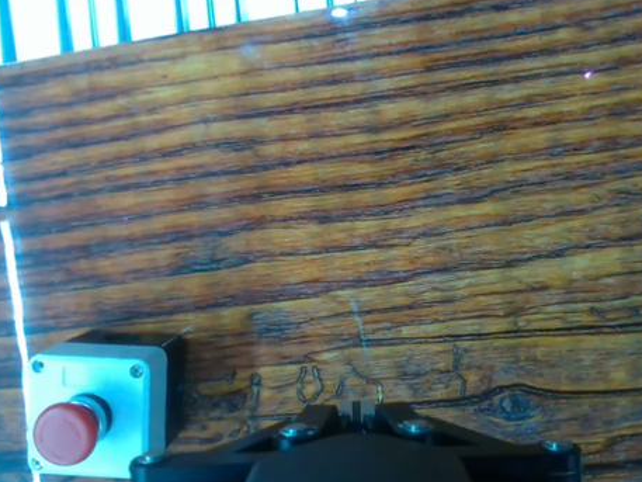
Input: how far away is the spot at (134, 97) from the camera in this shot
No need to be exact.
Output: 43 centimeters.
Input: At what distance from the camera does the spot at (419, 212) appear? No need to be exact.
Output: About 42 centimeters.
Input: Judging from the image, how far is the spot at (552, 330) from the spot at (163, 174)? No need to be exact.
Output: Roughly 28 centimeters.
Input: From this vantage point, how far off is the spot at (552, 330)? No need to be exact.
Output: Approximately 41 centimeters.
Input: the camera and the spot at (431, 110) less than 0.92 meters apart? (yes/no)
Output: yes
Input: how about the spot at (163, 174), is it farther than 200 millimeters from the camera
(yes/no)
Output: yes
